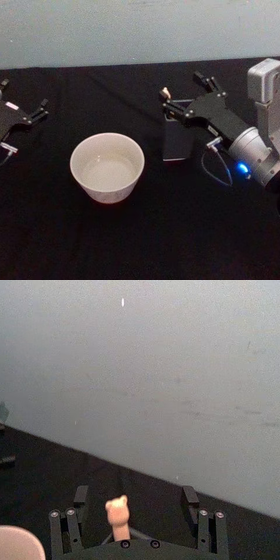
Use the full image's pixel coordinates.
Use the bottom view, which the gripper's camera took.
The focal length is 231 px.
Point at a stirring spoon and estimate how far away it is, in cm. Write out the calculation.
Position in the image: (117, 515)
Edge pixels: (107, 519), (129, 516)
Span in the image = √((129 - 107)² + (519 - 516)²) = 22 px
True span ≈ 1.8 cm
Distance = focal length · true span / span in the image = 231 · 1.8 / 22 = 18.9 cm
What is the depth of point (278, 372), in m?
0.35
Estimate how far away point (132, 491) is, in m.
0.46
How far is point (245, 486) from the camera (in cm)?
42.3
